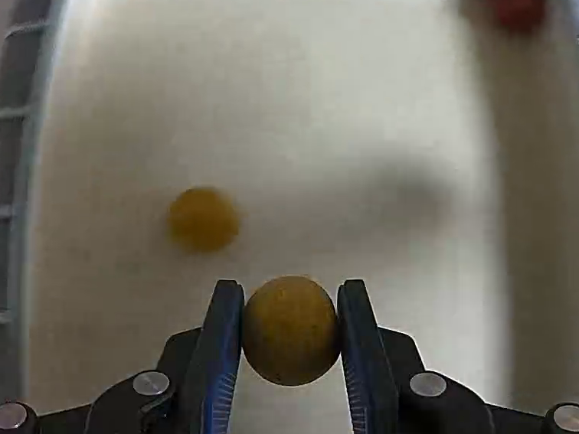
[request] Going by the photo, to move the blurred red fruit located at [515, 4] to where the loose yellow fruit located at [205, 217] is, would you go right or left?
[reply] Left.
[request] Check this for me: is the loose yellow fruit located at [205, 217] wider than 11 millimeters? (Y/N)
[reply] Y.
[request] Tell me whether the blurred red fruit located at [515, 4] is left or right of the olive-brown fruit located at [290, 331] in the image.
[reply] Right.
